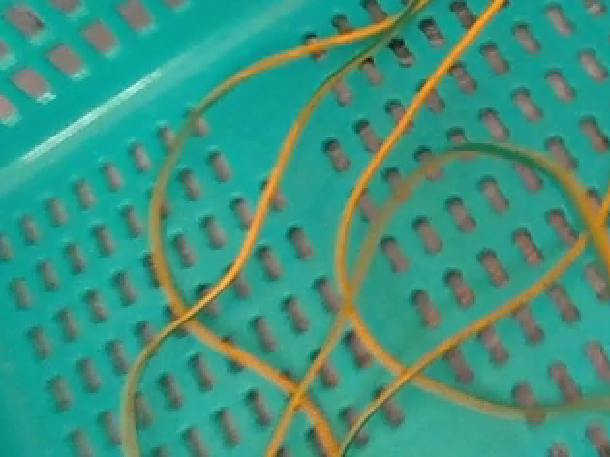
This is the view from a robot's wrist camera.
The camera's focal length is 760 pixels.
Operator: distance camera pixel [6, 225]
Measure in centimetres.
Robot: 21.5 centimetres.
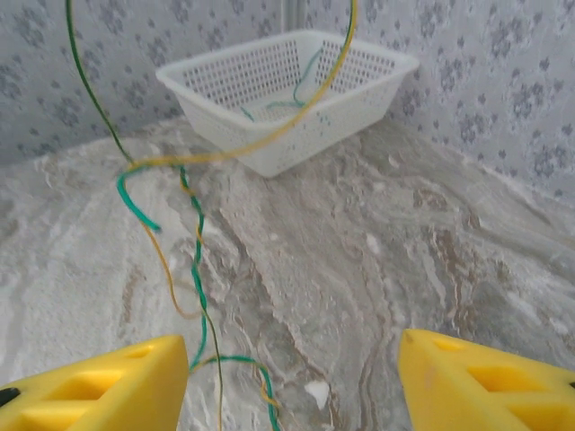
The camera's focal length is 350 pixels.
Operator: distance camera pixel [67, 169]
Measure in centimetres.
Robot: 51.2 centimetres.
